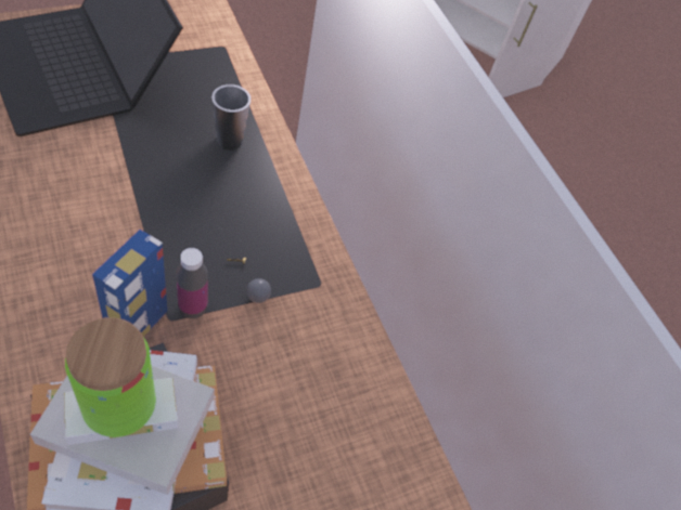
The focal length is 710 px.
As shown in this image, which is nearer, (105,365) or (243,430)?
(105,365)

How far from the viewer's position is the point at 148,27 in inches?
52.20

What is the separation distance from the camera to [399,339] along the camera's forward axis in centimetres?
178.0

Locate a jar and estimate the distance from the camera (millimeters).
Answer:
[111, 376], 714 millimeters

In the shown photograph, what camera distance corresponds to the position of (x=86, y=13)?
58.21 inches

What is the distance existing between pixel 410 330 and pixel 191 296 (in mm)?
751

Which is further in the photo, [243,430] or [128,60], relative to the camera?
[128,60]

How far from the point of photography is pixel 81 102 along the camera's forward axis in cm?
134.1

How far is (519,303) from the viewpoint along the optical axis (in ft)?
4.077

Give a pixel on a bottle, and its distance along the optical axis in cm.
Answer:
[192,285], 105.2 cm

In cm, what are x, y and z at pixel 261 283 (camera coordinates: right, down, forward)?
(-12.6, 4.5, 114.4)

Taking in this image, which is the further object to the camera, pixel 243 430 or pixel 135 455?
pixel 243 430

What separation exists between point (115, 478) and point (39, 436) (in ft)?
0.328

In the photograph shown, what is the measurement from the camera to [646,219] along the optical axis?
245.3 centimetres

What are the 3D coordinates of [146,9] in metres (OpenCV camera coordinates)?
(-0.360, -0.458, 1.331)

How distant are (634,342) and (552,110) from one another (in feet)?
6.140

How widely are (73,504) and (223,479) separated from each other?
177 millimetres

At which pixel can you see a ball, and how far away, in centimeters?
[258,290], 113.8 centimeters

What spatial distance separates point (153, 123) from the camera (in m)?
1.355

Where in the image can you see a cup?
(230, 119)

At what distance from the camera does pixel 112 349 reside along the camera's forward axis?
0.730m
